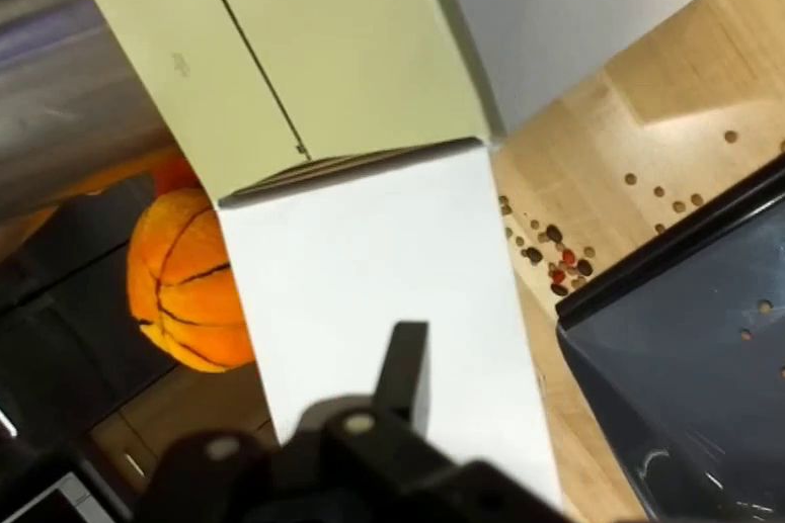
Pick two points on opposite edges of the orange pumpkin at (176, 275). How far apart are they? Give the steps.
True size ~ 13.6 cm
Edges: (155, 197), (202, 371)
Size in pixels = sqrt((202 - 155)**2 + (371 - 197)**2) = 180 px
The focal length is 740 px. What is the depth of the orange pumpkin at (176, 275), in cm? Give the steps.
Depth = focal length * true size / size in pixels = 740 * 13.6 / 180 = 55.9 cm
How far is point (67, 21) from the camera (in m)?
0.382
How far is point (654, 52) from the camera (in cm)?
33.2
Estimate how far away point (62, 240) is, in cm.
223.9
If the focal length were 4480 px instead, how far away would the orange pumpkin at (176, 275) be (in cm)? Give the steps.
Depth = focal length * true size / size in pixels = 4480 * 13.6 / 180 = 338.5 cm
